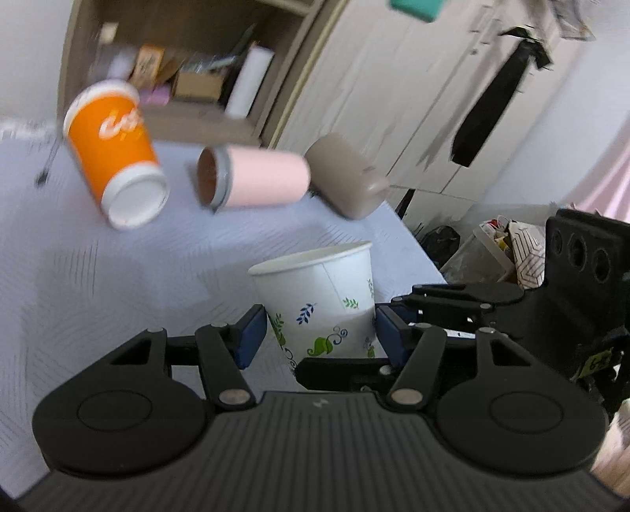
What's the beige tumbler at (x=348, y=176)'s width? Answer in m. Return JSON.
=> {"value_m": 0.080}
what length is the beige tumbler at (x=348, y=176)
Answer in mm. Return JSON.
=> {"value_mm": 119}
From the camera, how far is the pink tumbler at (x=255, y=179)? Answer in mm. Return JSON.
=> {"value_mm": 272}
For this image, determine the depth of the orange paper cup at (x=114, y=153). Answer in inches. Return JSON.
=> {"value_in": 7.2}
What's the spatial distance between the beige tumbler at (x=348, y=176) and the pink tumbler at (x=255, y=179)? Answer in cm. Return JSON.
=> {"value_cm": 12.7}
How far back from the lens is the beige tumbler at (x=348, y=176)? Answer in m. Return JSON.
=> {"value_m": 0.352}
